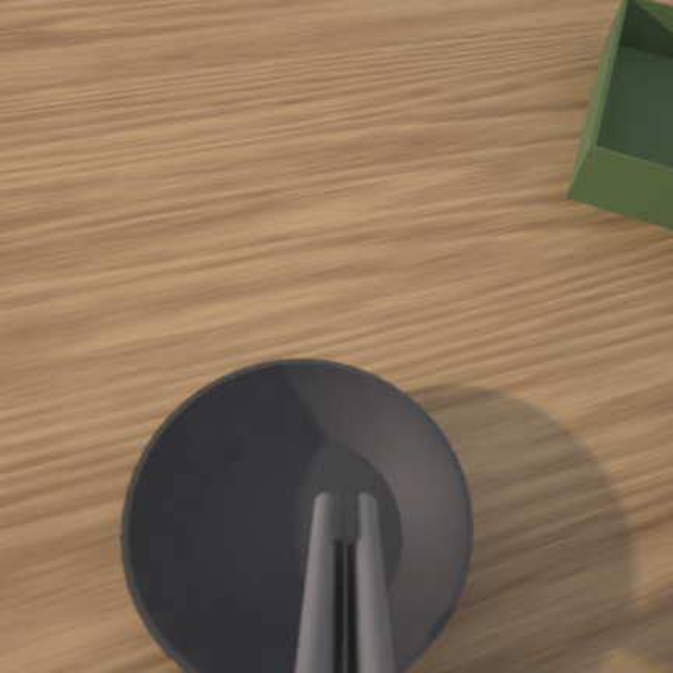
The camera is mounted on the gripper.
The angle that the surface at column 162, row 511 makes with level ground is 50 degrees.
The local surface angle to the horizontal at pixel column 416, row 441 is 56 degrees.
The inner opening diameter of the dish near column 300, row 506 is 66 mm.
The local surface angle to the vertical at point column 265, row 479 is 90 degrees.
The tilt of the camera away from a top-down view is 34 degrees.
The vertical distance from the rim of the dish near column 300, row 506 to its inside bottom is 15 mm.
